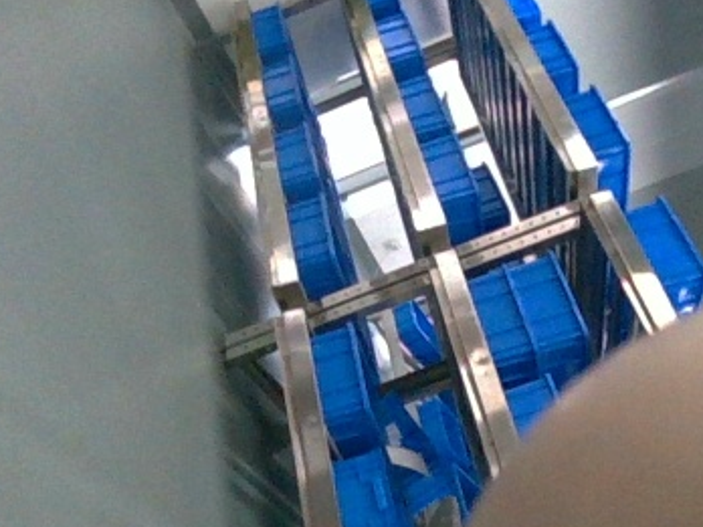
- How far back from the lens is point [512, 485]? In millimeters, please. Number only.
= 78
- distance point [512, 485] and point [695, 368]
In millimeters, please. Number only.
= 21
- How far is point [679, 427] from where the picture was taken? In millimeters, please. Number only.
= 67
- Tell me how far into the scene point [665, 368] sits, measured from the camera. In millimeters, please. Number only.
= 72
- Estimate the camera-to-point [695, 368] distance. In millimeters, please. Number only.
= 70
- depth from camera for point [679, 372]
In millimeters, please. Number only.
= 71
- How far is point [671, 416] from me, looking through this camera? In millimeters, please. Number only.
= 68
